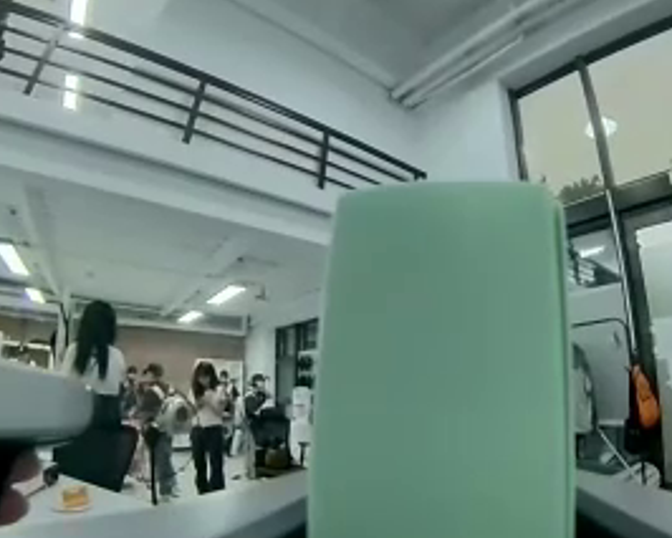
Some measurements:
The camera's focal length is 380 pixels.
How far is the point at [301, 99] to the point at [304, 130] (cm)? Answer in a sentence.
The distance is about 35 cm.
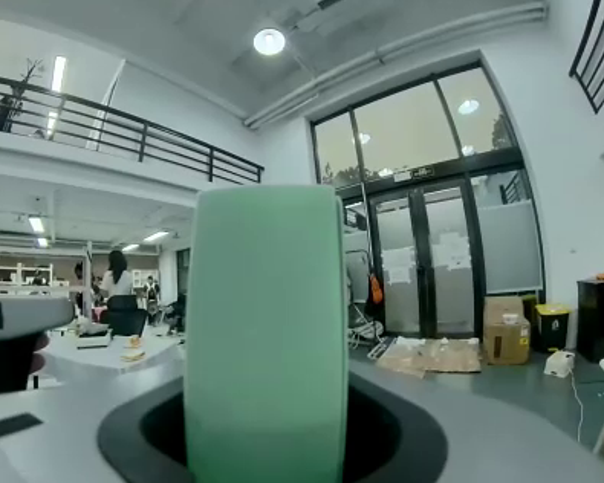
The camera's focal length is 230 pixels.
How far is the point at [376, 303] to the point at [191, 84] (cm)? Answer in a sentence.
The distance is about 471 cm.
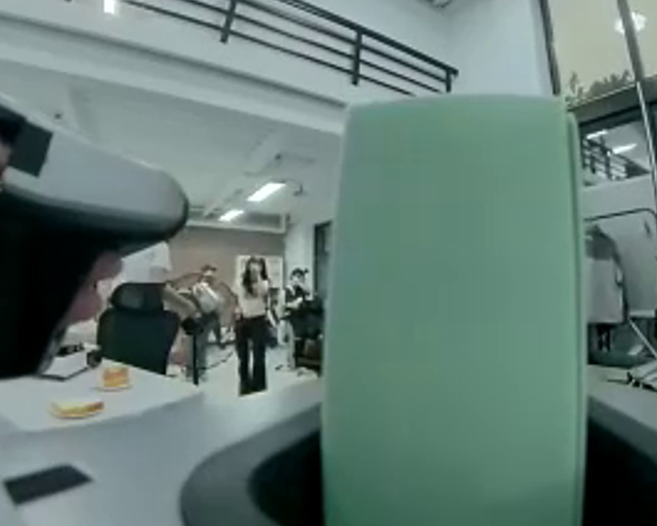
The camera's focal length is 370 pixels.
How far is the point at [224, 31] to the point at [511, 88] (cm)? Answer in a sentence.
The distance is about 262 cm.
